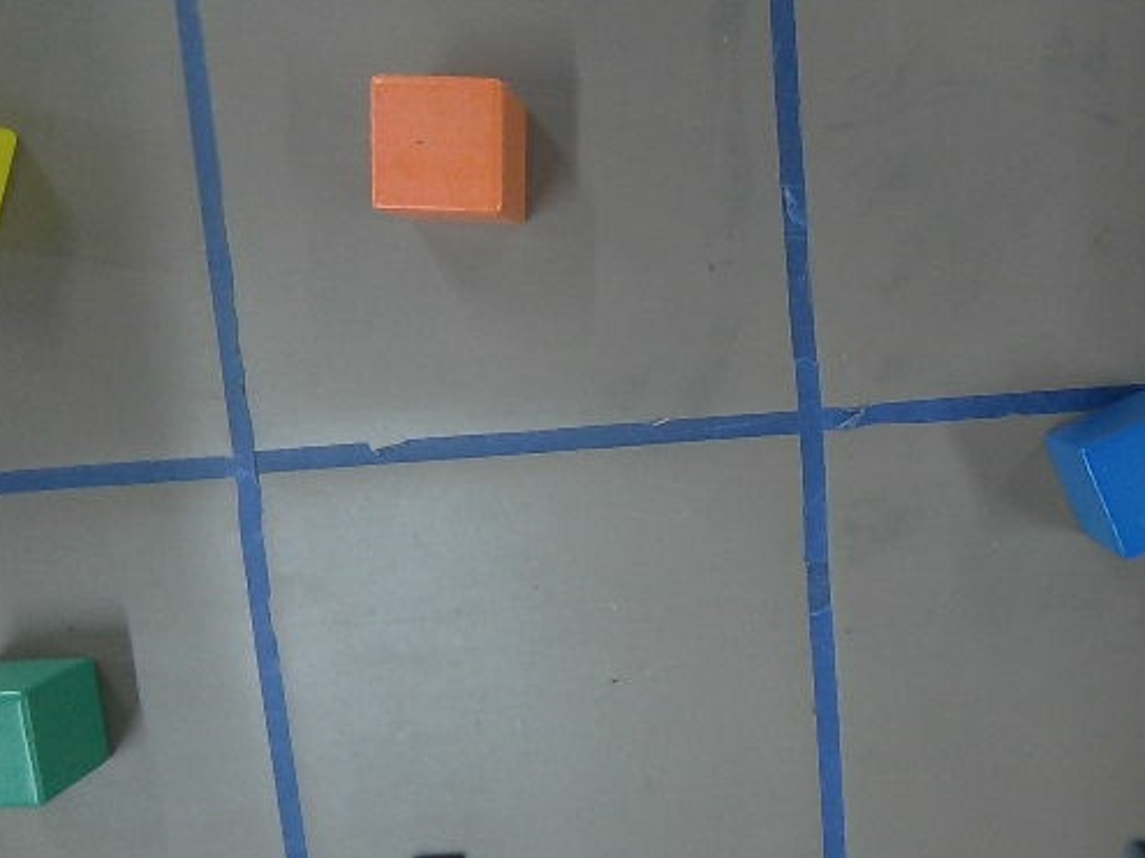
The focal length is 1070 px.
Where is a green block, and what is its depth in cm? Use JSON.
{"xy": [35, 713], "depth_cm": 43.7}
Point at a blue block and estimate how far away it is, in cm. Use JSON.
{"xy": [1139, 466], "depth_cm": 41.0}
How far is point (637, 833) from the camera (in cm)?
48.8
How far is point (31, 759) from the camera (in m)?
0.434
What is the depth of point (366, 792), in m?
0.487
